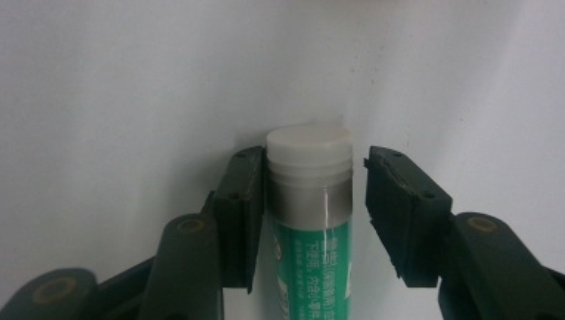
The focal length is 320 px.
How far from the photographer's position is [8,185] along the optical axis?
8.5 cm

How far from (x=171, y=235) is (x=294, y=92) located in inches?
2.35

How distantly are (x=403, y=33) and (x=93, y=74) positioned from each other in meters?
0.097

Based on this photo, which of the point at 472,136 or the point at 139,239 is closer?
the point at 139,239

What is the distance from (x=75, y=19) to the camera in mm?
79

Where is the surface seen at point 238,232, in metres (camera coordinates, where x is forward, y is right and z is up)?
(0.067, -0.009, -0.015)

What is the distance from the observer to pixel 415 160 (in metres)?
0.127

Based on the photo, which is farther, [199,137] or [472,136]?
[472,136]

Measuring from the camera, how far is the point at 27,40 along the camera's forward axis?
0.255ft

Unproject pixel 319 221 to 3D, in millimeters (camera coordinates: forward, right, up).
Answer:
(77, 9, -15)

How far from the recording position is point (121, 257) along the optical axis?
10.1 cm

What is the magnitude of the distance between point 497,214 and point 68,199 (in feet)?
0.582

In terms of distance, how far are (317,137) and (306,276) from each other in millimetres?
35

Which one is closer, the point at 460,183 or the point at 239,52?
the point at 239,52

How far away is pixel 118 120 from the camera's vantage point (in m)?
0.089

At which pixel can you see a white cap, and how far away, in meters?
(310, 205), 0.076 meters

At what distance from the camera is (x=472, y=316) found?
5.9 centimetres

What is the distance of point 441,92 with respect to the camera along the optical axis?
12.2cm
